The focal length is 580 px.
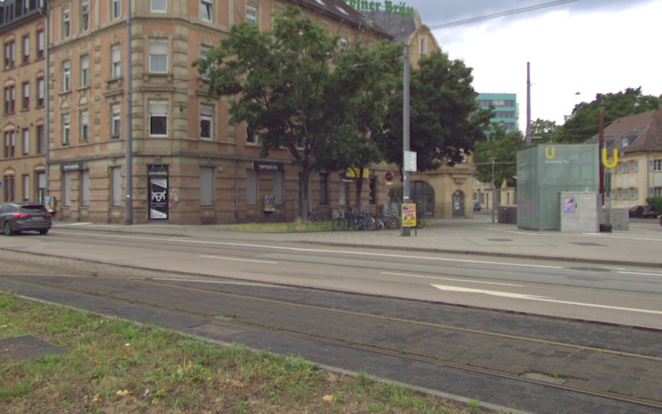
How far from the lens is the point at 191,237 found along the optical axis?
25710 mm

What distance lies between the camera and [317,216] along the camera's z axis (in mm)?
37889

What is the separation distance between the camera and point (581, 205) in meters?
27.6

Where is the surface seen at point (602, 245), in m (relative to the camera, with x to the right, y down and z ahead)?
(9.02, 1.23, 20.19)

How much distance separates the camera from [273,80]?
25956 millimetres

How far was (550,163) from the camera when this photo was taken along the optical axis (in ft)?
94.0

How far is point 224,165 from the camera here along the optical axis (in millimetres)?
35737

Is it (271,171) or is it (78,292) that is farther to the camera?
(271,171)

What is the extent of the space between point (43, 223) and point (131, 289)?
57.6 ft

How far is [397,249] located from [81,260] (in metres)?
9.75

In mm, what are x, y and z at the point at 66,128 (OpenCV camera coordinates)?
(-17684, -5085, 37812)

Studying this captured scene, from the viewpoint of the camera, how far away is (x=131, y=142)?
107 ft

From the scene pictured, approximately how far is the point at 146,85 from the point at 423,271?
24.5m

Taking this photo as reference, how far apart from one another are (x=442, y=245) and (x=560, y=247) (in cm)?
364

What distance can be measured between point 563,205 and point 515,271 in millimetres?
15498

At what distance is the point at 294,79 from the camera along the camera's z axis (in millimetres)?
26658

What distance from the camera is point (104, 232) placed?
96.3 ft

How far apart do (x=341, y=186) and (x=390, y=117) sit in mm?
7675

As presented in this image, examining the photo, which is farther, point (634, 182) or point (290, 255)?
point (634, 182)

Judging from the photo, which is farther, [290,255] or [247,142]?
[247,142]

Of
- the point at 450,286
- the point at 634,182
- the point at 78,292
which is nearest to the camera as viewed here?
the point at 78,292

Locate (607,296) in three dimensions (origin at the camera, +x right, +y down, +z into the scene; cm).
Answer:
(437, 138, 962)

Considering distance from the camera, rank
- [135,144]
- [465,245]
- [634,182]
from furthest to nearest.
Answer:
[634,182]
[135,144]
[465,245]
